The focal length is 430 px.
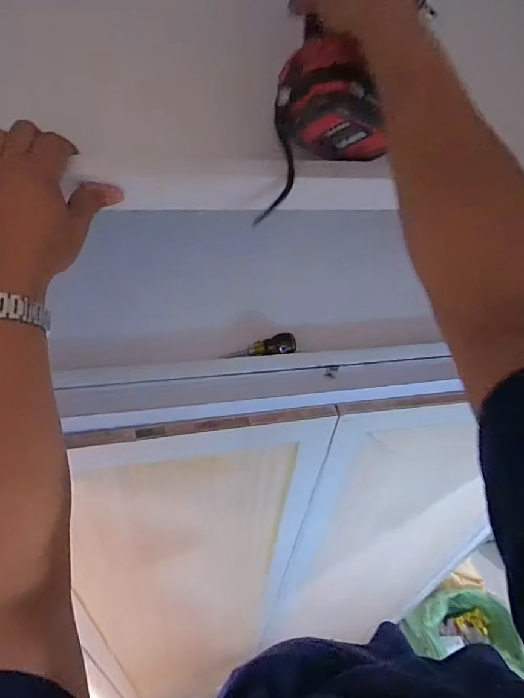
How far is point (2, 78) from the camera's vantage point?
17.99 inches

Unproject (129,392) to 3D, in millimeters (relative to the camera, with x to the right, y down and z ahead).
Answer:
(-173, 57, 562)

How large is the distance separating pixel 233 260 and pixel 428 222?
1.031 feet

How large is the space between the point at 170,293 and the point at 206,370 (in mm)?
116

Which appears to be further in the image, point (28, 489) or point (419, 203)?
point (419, 203)

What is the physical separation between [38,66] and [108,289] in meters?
0.250

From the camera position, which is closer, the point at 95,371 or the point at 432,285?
the point at 432,285

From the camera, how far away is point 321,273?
55.1 centimetres

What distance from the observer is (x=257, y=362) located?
1.997 feet

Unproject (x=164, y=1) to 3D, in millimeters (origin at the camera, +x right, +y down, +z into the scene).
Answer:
(-109, -386, 478)

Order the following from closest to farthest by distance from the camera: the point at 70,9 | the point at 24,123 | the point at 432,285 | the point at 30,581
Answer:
1. the point at 30,581
2. the point at 432,285
3. the point at 24,123
4. the point at 70,9

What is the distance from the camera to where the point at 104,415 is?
53.8 centimetres

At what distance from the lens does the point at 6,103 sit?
0.466 metres

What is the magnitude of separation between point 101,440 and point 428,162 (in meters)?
0.438

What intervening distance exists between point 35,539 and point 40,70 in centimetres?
48.3

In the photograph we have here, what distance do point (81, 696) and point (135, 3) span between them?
24.60 inches

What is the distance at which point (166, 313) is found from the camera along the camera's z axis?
579 mm

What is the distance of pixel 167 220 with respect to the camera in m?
0.548

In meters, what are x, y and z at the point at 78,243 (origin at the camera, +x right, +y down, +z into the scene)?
(-0.154, -0.089, 0.362)

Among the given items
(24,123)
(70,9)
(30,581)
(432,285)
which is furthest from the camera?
(70,9)

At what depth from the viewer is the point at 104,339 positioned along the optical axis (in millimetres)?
547

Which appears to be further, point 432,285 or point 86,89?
point 86,89

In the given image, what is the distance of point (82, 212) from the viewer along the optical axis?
1.196 feet
